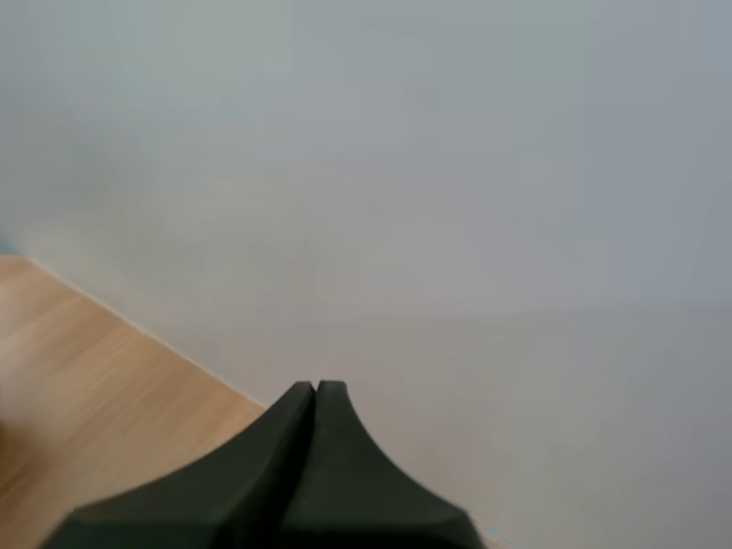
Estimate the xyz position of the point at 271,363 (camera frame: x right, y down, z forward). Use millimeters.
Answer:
(-97, 84, 442)

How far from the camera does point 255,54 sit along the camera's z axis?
238mm

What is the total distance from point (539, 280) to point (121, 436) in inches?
17.58

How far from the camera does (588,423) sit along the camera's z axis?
0.288 m

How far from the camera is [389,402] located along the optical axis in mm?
381

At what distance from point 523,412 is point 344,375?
0.153 metres

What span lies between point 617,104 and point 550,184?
4.3cm

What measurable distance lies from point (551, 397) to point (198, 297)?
327 millimetres

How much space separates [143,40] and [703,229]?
32.0 centimetres

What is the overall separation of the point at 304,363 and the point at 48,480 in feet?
0.897

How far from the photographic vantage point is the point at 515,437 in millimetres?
331

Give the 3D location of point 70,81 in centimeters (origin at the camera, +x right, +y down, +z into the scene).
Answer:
(-22.4, -14.8, 32.9)

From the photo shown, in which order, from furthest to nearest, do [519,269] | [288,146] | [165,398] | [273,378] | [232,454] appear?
1. [165,398]
2. [273,378]
3. [288,146]
4. [519,269]
5. [232,454]

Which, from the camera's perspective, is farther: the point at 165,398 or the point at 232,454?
the point at 165,398

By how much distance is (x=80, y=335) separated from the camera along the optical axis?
1.764 feet

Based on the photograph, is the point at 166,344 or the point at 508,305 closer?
the point at 508,305

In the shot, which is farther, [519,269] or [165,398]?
[165,398]

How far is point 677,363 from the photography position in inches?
9.19

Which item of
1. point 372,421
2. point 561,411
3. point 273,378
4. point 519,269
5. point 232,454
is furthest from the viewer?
point 273,378

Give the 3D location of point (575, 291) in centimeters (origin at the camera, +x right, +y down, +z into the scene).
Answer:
(11.0, 0.6, 23.5)

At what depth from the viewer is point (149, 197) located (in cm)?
37.0

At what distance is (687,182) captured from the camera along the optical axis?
181 mm

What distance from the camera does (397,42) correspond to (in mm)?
201
